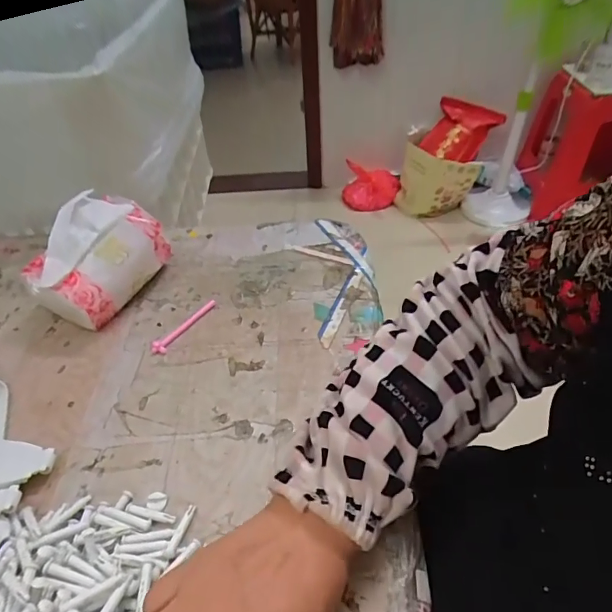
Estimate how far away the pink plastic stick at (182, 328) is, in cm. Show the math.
Edge pixels: (151, 351), (215, 305)
True span: about 8.2 cm
Apparent span = sqrt((215 - 151)^2 + (351 - 305)^2) = 79 px
Focal length: about 450 px
Depth = focal length * true span / apparent span = 450 * 8.2 / 79 = 46.7 cm
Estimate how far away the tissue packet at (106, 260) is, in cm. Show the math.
Edge pixels: (141, 207), (44, 306)
True span: about 15.0 cm
Apparent span = sqrt((141 - 44)^2 + (306 - 207)^2) = 139 px
Depth = focal length * true span / apparent span = 450 * 15.0 / 139 = 48.6 cm
